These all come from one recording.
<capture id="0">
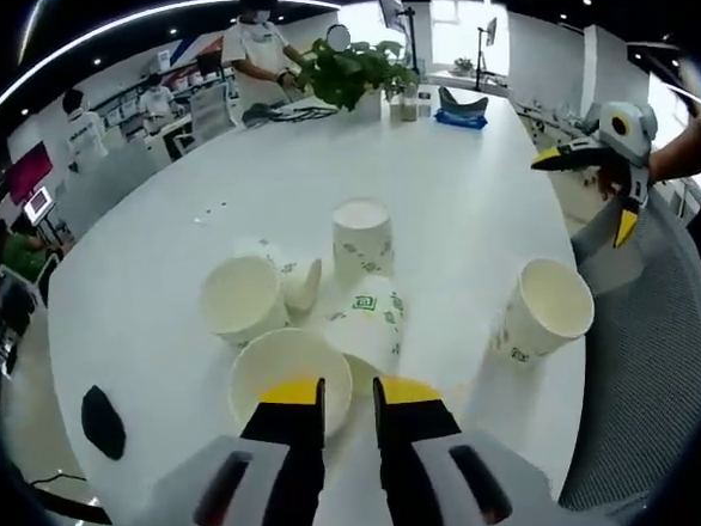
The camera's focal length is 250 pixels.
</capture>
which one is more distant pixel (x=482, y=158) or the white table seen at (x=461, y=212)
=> pixel (x=482, y=158)
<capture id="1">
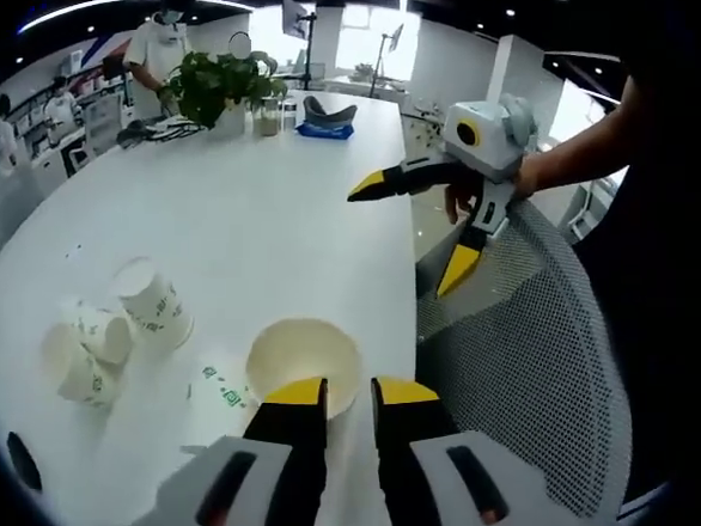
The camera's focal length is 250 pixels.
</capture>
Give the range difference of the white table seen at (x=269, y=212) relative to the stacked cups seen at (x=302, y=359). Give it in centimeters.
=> ~24.1 centimeters
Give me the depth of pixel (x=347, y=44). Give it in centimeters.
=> ~349.4 centimeters
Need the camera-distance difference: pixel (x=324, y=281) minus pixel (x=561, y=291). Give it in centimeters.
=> ~14.3 centimeters
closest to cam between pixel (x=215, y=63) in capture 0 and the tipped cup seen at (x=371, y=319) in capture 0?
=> the tipped cup seen at (x=371, y=319) in capture 0
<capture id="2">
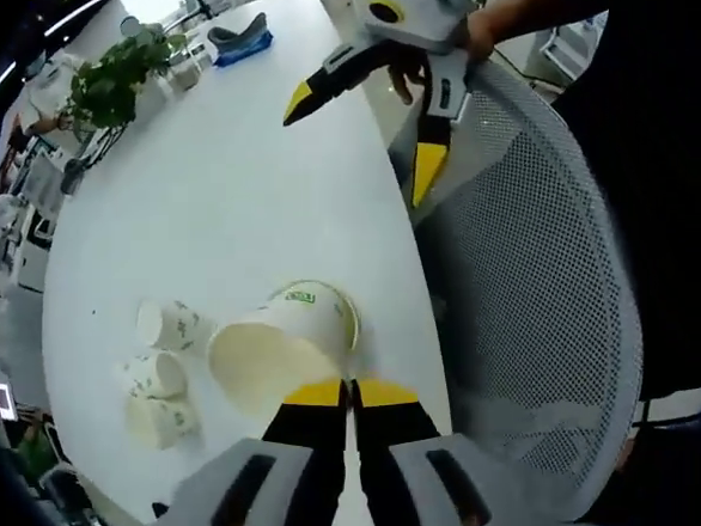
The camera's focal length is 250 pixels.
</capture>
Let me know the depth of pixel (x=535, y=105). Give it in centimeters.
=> ~13.7 centimeters
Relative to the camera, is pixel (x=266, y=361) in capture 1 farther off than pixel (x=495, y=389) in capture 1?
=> nope
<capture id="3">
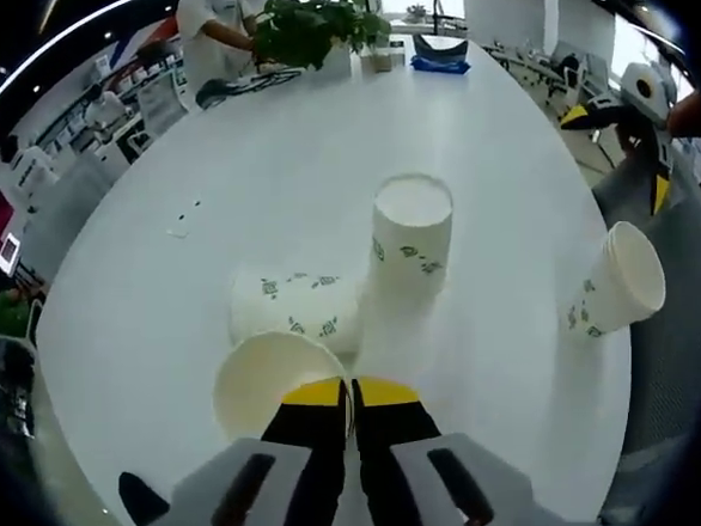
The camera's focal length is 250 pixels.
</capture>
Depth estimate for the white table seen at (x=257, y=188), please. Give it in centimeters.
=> ~33.1 centimeters
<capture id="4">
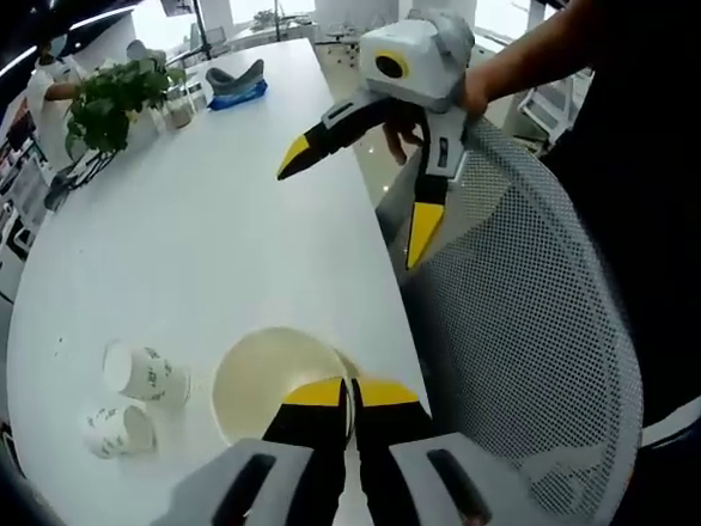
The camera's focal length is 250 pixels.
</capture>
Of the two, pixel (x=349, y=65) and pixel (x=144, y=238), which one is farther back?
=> pixel (x=349, y=65)
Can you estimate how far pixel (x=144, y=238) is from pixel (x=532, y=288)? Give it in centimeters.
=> ~53.2 centimeters
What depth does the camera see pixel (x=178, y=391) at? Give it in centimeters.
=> ~19.6 centimeters
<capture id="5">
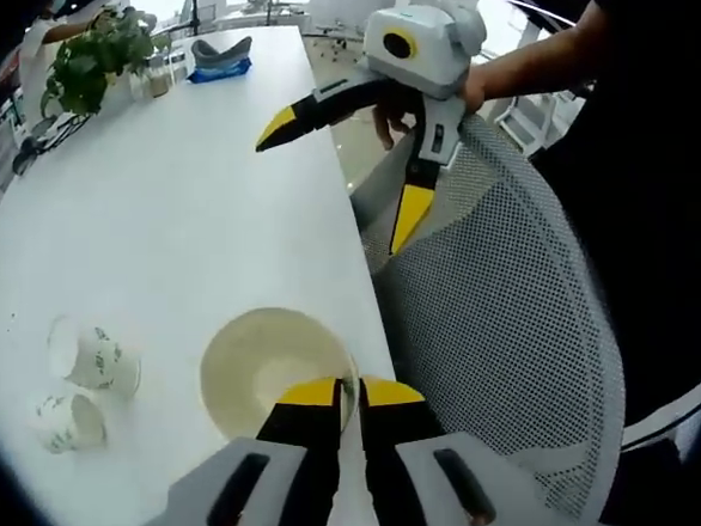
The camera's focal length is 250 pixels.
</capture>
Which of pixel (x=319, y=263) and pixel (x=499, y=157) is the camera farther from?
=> pixel (x=319, y=263)
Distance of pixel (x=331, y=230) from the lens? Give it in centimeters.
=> ~28.9 centimeters
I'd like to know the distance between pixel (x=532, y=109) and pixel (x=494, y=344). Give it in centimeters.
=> ~210.5 centimeters
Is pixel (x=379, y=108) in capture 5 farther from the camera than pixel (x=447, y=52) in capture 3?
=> nope
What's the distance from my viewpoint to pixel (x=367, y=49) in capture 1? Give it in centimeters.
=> ~352.2 centimeters
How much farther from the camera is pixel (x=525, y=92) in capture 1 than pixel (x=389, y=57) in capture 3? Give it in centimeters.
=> 237.1 centimeters
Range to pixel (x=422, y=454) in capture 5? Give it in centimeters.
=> ~4.8 centimeters
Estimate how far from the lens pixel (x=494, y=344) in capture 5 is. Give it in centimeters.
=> ~19.7 centimeters
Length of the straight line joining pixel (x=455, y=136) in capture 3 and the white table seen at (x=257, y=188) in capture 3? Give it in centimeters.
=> ~31.3 centimeters
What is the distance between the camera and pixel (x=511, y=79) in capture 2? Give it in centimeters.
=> ~14.3 centimeters
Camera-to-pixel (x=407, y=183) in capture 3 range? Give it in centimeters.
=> ~16.8 centimeters
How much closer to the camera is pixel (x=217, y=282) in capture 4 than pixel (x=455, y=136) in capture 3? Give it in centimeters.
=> 6.0 centimeters
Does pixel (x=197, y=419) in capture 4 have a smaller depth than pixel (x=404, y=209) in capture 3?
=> nope
